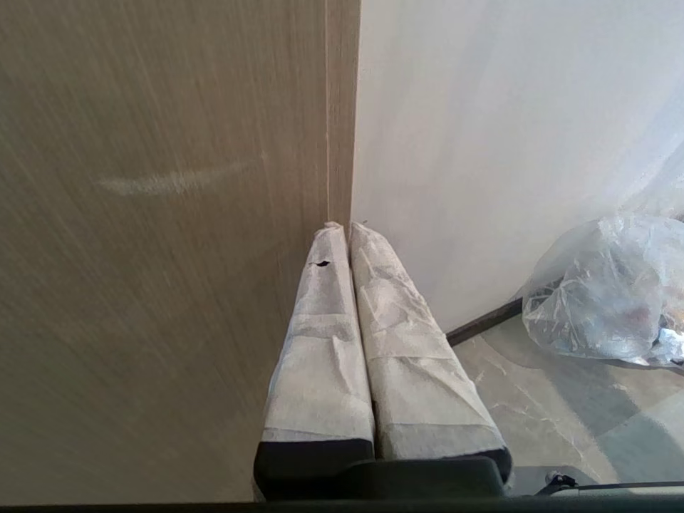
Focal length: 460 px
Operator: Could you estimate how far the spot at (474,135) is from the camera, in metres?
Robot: I'd estimate 0.428 metres.
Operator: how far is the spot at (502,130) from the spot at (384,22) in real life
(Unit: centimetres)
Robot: About 19.3 centimetres.
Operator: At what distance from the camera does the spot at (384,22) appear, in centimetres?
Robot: I'd estimate 29.7 centimetres.
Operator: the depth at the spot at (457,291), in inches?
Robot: I'd estimate 27.4 inches.
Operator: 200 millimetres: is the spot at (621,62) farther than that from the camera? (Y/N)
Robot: Y
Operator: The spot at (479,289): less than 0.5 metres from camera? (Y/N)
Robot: N
